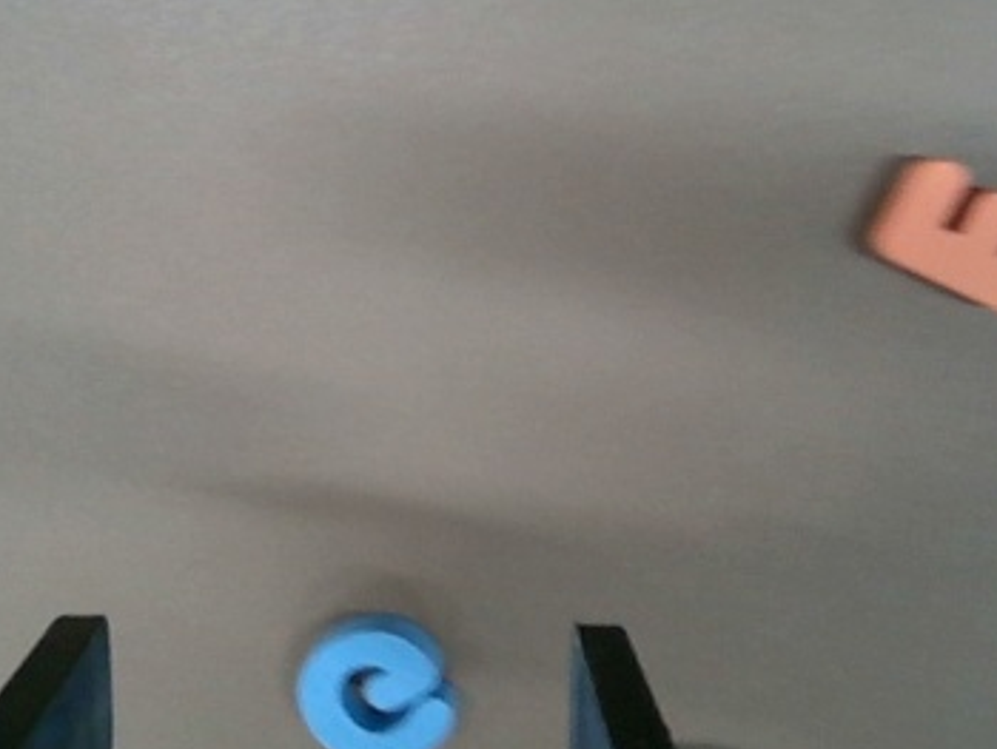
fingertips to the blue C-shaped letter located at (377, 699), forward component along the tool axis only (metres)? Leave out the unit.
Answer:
0.066
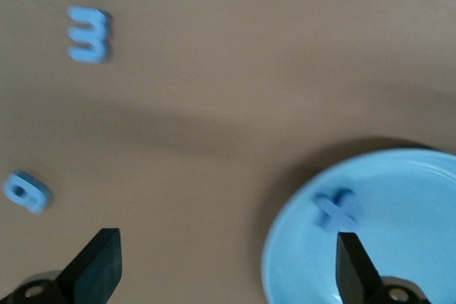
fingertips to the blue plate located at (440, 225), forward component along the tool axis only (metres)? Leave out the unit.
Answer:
0.119
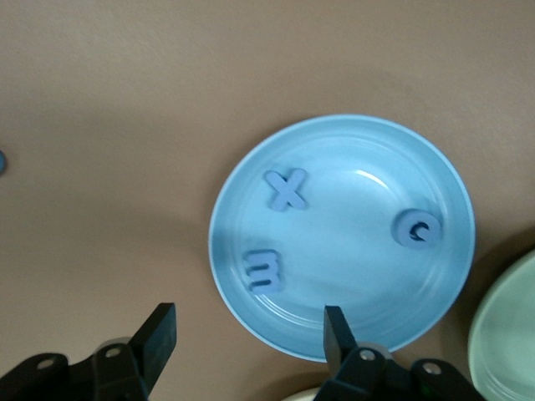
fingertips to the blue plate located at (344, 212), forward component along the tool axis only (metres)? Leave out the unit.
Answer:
0.098
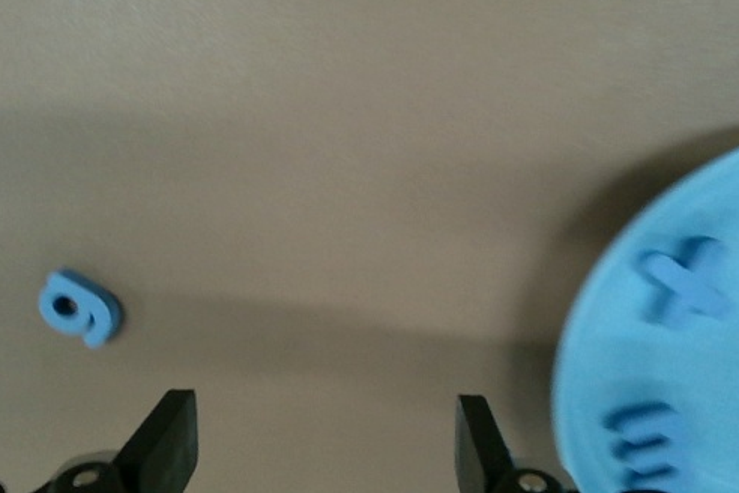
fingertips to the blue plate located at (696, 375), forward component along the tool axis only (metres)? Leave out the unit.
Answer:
0.068
